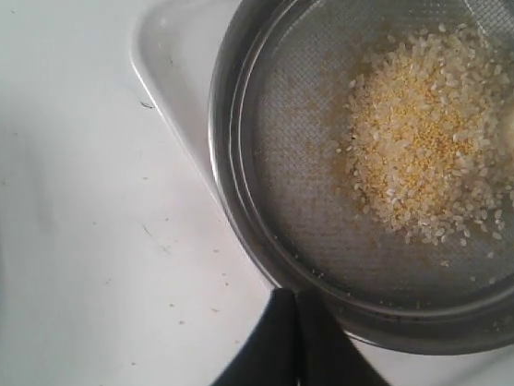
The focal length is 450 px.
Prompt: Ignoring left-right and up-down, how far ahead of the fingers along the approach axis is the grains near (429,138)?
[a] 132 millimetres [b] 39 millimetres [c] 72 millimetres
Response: a

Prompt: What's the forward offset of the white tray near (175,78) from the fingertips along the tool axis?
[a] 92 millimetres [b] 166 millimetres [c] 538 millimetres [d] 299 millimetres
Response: b

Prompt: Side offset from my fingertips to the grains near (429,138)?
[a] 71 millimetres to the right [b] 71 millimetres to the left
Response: a

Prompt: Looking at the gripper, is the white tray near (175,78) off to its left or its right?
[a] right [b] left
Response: b

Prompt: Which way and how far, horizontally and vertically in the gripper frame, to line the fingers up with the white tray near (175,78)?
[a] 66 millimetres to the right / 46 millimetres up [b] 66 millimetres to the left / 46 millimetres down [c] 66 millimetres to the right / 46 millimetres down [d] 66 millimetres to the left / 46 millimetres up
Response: d

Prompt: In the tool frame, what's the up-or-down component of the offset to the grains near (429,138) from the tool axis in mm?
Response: 19 millimetres up

